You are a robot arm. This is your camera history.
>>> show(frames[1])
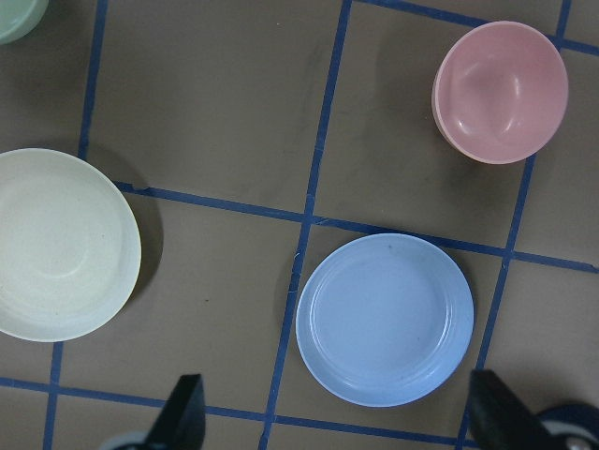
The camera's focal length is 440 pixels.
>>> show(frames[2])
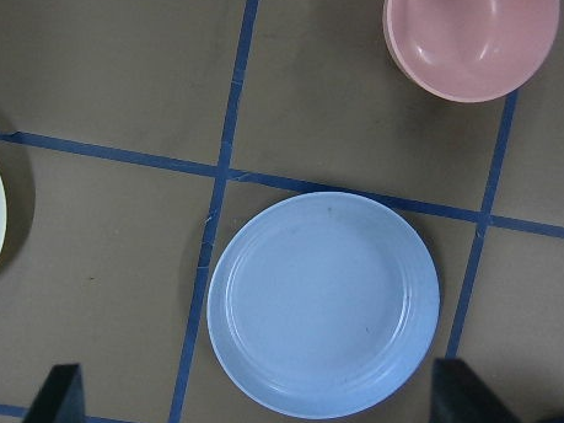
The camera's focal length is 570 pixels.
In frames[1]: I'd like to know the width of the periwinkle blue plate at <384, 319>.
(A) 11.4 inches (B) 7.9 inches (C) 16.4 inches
B
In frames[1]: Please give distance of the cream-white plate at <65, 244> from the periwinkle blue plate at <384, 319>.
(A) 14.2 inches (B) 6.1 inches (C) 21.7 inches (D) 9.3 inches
A
